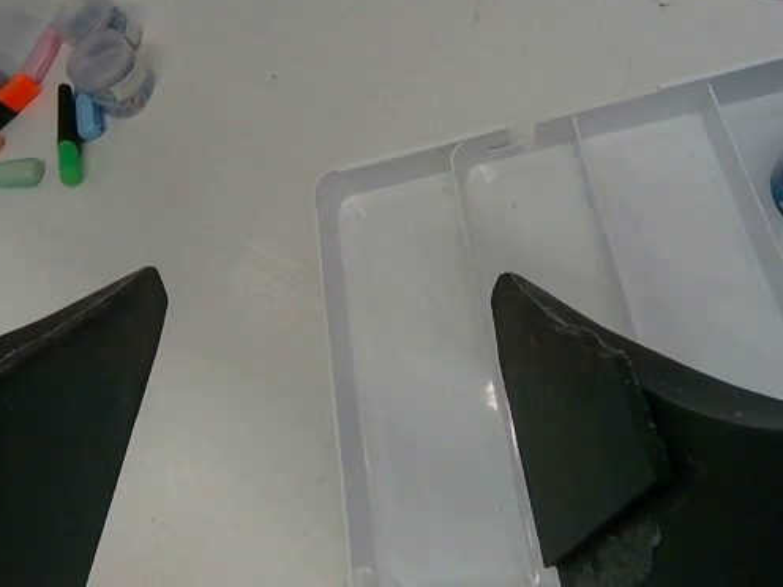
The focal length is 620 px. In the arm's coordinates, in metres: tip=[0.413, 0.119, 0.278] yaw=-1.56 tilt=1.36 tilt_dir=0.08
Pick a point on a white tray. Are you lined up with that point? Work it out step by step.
White tray: at (632, 209)
Spot straight below the gripper: (479, 428)
Error right in the image ≈ 0.107 m
Error up in the image ≈ 0.127 m
Image right, in the arm's axes = (cos(yaw), sin(yaw)) = (cos(-1.56), sin(-1.56)) = (0.011, -1.000)
Image up, in the arm's axes = (-sin(yaw), cos(yaw)) = (1.000, 0.011)
Move = error right × image right + error up × image up = 0.107 × (0.011, -1.000) + 0.127 × (1.000, 0.011) = (0.128, -0.106) m
New position = tip + move = (0.413, 0.119) + (0.128, -0.106) = (0.541, 0.013) m
Length of the move = √(0.128² + (-0.106)²) = 0.166 m
Lined up (within 0.02 m)? 0.166 ≥ 0.02, so no
